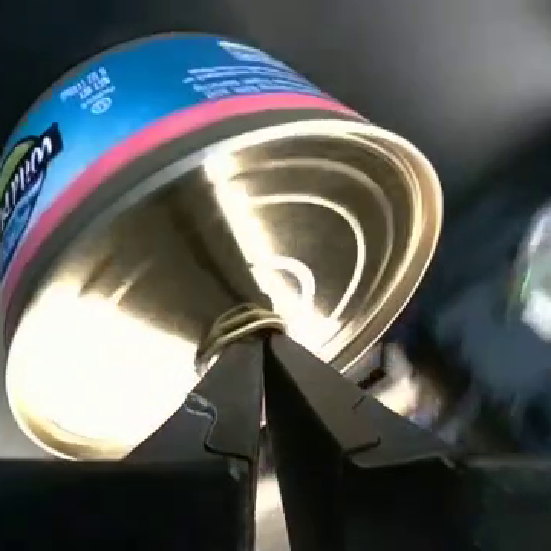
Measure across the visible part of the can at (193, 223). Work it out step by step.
Real size ≈ 8.0 cm
Endpoints: (1, 296), (408, 143)
Apparent size = √((408 − 1)² + (296 − 143)²) = 435 px
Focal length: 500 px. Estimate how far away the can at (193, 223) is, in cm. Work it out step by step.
Distance = focal length × real size / apparent size = 500 × 8.0 / 435 = 9.2 cm
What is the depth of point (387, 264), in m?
0.121
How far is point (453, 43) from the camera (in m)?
0.123
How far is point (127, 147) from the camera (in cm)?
8.3
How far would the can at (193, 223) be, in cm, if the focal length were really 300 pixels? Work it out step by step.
Distance = focal length × real size / apparent size = 300 × 8.0 / 435 = 5.5 cm
